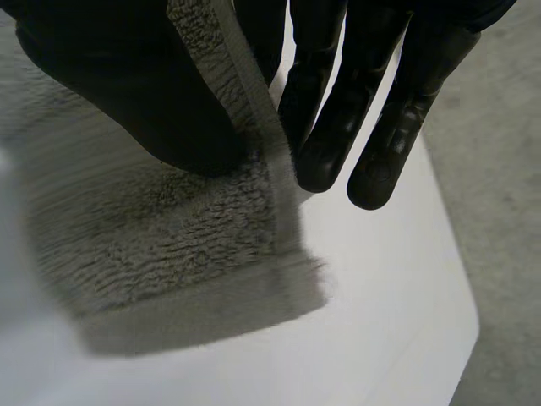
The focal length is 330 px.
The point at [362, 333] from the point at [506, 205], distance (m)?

0.416 meters

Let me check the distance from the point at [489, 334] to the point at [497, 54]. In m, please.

0.525 meters

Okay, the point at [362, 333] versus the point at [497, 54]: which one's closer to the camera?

The point at [362, 333]

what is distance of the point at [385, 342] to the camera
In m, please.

0.407 meters

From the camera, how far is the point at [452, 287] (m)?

0.601 meters

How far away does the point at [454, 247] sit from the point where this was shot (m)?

0.650 meters

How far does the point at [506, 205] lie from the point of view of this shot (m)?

0.595 meters

